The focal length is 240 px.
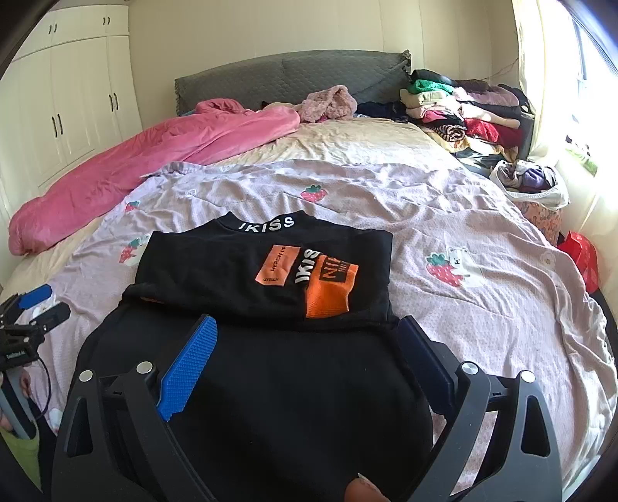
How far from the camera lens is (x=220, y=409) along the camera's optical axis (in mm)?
163

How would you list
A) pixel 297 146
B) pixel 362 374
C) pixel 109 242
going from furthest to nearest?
pixel 297 146 → pixel 109 242 → pixel 362 374

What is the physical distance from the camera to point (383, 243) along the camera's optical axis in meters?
0.317

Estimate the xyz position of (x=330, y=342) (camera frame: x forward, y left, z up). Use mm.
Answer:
(224, -23, -88)

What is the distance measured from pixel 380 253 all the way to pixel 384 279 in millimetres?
46

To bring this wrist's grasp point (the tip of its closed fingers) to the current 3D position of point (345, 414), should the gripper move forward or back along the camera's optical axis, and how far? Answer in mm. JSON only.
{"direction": "forward", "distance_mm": 32}

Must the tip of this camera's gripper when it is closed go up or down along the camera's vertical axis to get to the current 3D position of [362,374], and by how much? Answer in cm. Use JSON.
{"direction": "down", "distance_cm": 7.1}

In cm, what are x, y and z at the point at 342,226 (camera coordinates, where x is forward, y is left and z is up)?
(37.2, -5.5, 4.3)

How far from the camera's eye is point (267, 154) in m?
0.843

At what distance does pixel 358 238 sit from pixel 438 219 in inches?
6.11

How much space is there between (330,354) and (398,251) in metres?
0.187

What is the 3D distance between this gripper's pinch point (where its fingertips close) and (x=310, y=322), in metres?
0.117

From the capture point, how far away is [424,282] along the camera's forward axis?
27.6 centimetres

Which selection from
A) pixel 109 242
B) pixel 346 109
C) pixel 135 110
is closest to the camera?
pixel 109 242

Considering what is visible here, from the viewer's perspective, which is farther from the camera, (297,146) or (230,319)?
(297,146)

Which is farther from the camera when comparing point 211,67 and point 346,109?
point 211,67

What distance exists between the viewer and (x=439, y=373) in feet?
0.222

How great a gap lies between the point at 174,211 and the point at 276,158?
0.428 m

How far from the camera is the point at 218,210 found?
1.491 feet

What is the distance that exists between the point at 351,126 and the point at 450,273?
1.183 m

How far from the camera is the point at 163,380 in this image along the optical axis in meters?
0.062

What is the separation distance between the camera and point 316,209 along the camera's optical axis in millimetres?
424

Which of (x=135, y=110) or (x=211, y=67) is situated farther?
(x=135, y=110)

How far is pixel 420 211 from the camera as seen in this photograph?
1.276ft

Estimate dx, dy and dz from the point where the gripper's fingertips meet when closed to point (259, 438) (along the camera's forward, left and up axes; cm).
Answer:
(1.1, 3.8, -10.6)

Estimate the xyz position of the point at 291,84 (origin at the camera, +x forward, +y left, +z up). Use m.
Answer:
(1.610, 0.127, 1.410)

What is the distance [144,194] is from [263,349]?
0.728 meters
